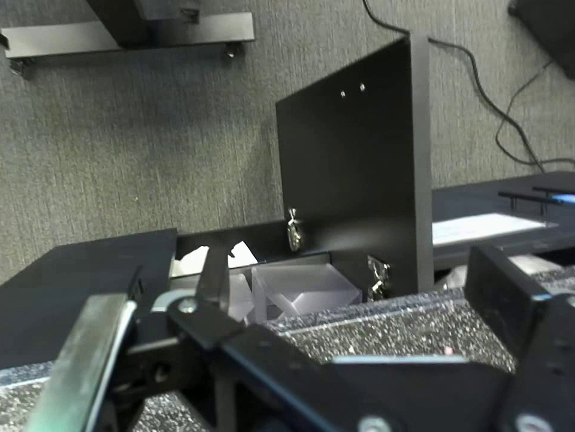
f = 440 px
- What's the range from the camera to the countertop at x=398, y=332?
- Roughly 457 mm.
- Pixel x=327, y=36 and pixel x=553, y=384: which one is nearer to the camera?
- Pixel x=553, y=384.
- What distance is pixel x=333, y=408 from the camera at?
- Roughly 74 mm.
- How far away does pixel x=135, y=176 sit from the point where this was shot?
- Roughly 1244 mm.
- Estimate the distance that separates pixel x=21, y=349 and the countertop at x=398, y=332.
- Roughly 408 mm.
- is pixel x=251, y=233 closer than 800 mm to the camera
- Nope.
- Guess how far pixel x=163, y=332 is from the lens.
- Roughly 113 mm.
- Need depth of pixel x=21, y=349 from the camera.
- Roughly 473 mm.
